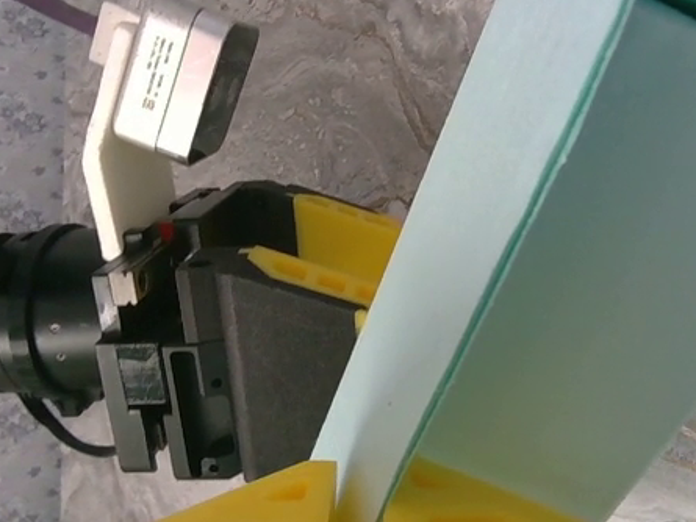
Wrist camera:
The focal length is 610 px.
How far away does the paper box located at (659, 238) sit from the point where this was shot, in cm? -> 7.7 cm
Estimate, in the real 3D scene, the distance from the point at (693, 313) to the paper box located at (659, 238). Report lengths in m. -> 0.013 m
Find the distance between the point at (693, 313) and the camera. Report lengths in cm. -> 8.2 cm
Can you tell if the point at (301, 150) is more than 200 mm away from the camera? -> yes
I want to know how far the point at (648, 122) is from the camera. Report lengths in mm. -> 72 mm
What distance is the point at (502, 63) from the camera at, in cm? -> 7.8 cm
